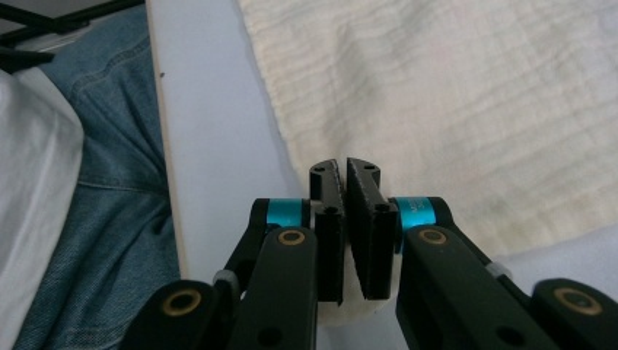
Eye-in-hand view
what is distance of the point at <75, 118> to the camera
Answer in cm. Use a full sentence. The range from the camera to the point at <75, 118> is 26.4 cm.
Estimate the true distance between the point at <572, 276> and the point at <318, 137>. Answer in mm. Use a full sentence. Between the point at <572, 276> and the point at <318, 137>, the distance is 99 mm.
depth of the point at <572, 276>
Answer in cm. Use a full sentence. From the viewpoint of this photo, the point at <572, 276> is 9.9 cm away.
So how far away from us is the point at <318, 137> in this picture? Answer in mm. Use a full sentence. The range from the camera to the point at <318, 137> is 135 mm.
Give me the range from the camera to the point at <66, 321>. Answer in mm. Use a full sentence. The range from the camera to the point at <66, 321> is 196 mm.
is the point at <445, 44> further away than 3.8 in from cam Yes
